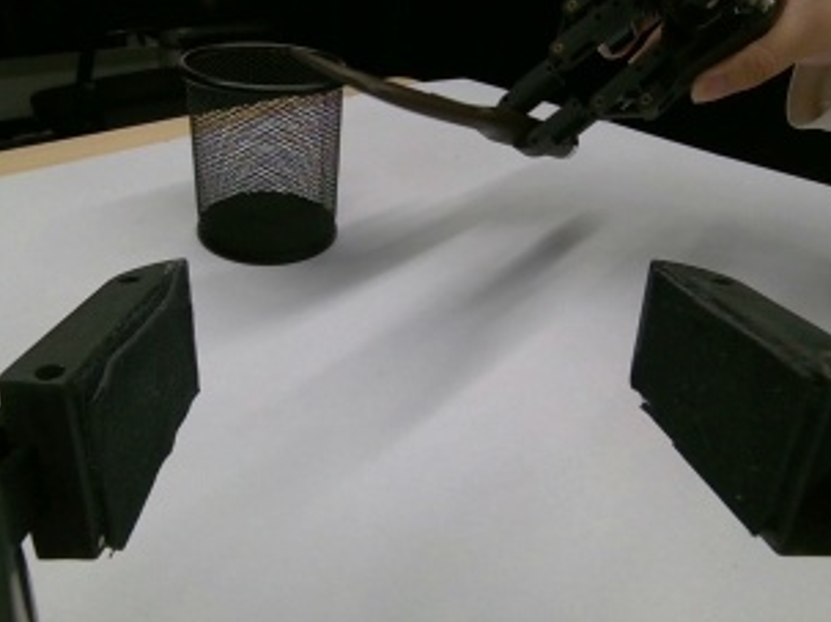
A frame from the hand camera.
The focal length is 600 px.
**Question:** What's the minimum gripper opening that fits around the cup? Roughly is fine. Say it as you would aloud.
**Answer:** seven centimetres

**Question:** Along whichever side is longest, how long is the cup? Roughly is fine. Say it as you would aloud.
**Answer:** thirteen centimetres

